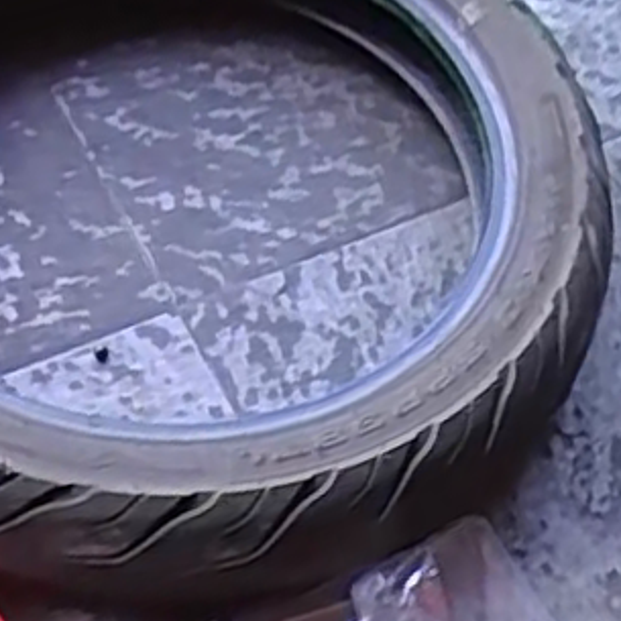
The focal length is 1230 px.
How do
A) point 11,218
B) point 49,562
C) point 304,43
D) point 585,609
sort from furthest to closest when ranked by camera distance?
point 304,43, point 11,218, point 585,609, point 49,562

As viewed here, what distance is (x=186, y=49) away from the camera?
0.769 metres

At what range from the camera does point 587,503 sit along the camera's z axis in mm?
641

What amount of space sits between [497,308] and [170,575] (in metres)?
0.200

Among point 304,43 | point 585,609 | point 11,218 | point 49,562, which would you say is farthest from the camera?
point 304,43

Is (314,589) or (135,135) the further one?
(135,135)

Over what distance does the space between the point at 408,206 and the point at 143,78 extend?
182mm

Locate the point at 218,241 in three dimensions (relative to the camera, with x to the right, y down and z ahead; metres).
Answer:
(-0.053, -0.040, 0.702)

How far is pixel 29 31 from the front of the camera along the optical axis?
2.472 ft

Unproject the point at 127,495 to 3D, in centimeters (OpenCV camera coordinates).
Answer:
(-7.8, 7.9, 52.2)

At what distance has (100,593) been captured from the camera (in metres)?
0.558

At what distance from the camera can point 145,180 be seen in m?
0.718

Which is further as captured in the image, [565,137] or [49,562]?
[565,137]

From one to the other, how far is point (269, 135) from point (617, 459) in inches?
10.87

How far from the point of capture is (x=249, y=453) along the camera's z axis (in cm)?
54.0

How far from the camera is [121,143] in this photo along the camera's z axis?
729 millimetres

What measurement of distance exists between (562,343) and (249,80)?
0.897ft

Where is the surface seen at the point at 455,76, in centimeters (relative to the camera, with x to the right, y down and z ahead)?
(8.2, -13.4, 70.3)

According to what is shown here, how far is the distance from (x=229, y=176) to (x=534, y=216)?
0.629ft

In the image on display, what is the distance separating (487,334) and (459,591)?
4.97 inches

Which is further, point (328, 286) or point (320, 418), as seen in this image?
point (328, 286)

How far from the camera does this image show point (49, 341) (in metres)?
0.658

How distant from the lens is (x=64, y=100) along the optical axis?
0.738 m
